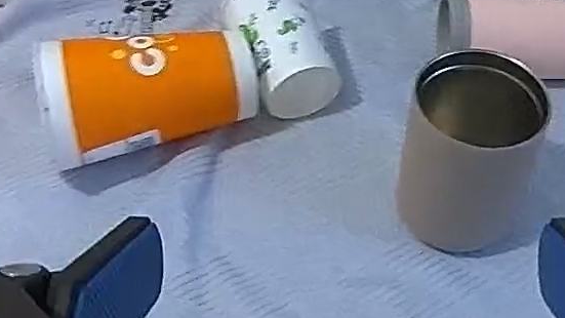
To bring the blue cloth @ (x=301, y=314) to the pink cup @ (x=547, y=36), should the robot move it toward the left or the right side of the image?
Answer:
right
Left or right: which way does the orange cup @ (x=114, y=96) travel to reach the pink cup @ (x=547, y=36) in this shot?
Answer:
right
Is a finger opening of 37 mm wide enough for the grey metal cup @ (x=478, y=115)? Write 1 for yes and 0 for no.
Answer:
0
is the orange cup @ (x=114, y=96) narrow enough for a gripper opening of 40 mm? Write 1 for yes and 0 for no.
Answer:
0
